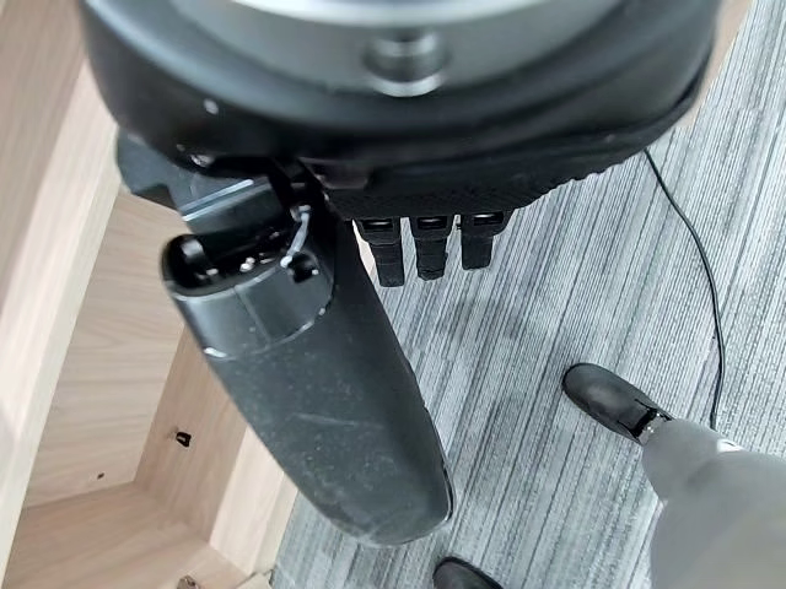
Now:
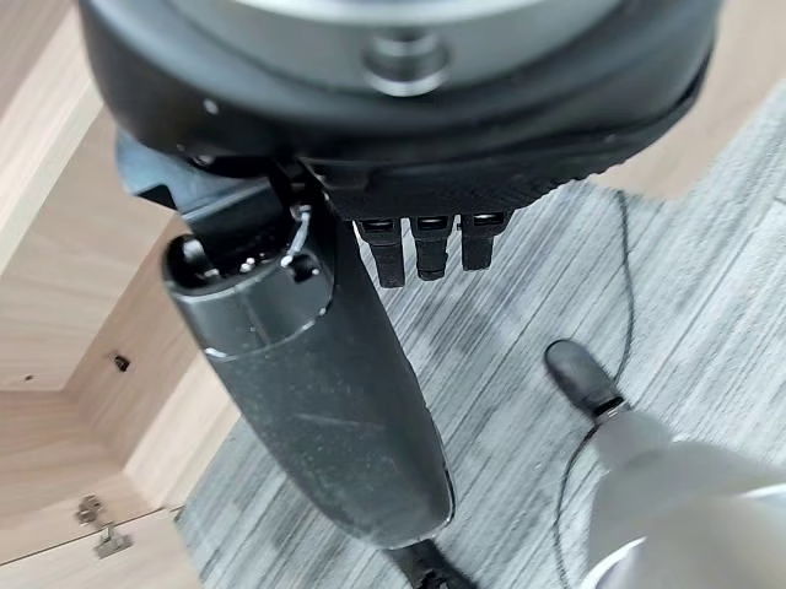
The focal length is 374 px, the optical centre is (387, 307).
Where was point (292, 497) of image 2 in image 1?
hidden
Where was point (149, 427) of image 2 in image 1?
[223, 495]
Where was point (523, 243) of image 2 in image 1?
[538, 216]
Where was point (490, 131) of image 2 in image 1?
on the gripper
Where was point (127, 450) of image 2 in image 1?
[207, 524]
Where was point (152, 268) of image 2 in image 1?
[190, 340]
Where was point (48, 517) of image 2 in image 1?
out of view
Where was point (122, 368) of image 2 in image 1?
[184, 444]
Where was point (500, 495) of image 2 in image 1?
[593, 475]
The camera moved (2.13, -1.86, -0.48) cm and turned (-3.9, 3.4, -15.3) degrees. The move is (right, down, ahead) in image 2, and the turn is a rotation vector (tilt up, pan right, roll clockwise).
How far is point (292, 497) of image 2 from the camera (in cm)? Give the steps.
Same point in image 1: hidden, so can't triangulate
Depth by eye ≈ 67.0 cm
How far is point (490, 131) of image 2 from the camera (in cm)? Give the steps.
Same point in image 1: it moves with the camera, so can't triangulate
Depth by eye ≈ 5.0 cm
